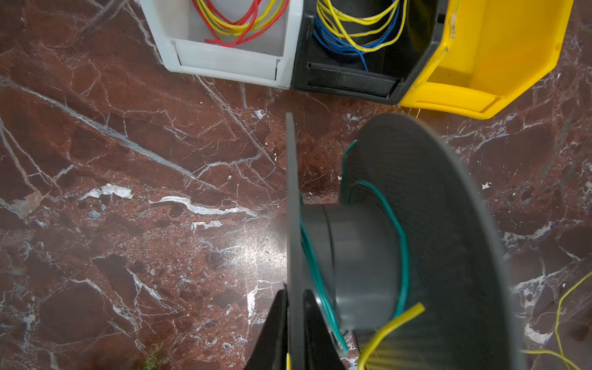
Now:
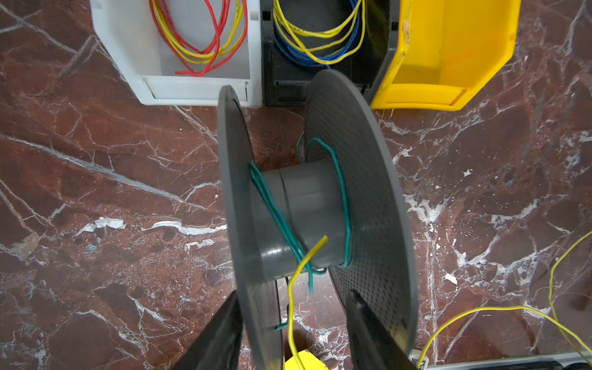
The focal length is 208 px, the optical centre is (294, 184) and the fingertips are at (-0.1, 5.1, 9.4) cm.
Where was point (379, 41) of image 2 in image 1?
[416, 38]
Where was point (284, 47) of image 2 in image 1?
[316, 29]
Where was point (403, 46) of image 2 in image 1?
[447, 41]
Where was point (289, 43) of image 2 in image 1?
[326, 25]
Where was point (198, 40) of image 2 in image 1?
[229, 9]
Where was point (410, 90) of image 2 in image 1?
[444, 91]
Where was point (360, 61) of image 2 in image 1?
[395, 55]
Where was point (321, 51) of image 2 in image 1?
[357, 38]
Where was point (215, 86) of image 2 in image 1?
[245, 60]
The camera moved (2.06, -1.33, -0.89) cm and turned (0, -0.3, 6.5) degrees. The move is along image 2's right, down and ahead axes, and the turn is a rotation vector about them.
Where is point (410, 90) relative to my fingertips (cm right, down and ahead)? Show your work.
Match in image 1: (444, 91)
Lens distortion: small
Corrected for the turn = (444, 91) rotated by (0, 0.3, -6.5) degrees = (434, 74)
Shift in x = 434 − 410 = 24 px
Pixels from centre = 434 − 294 = 140 px
Depth = (focal length × move right − pixels from centre × move ahead) ÷ shift = (208 × 2.06 − 140 × (-0.89)) ÷ 24 = (428.48 − (-124.6)) ÷ 24 = 553.08 ÷ 24 = 23.0 cm
Right of the camera ≈ 12.9 cm
Down from the camera ≈ -9.8 cm
From the fingertips = (right, down, depth) − fingertips = (12.9, -9.8, 23.0) − (-0.1, 5.1, 9.4) = (13.0, -14.9, 13.6) cm
Between the fingers? no
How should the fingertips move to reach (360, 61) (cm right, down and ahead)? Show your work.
Match in image 1: (395, 55)
Lens distortion: small
Corrected for the turn = (395, 55) rotated by (0, 0.3, -6.5) degrees = (381, 44)
Shift in x = 381 − 360 = 21 px
Pixels from centre = 381 − 294 = 87 px
Depth = (focal length × move right − pixels from centre × move ahead) ÷ shift = (208 × 2.06 − 87 × (-0.89)) ÷ 21 = (428.48 − (-77.43)) ÷ 21 = 505.91 ÷ 21 = 24.1 cm
Right of the camera ≈ 7.6 cm
Down from the camera ≈ -13.4 cm
From the fingertips = (right, down, depth) − fingertips = (7.6, -13.4, 24.1) − (-0.1, 5.1, 9.4) = (7.7, -18.5, 14.7) cm
Between the fingers? no
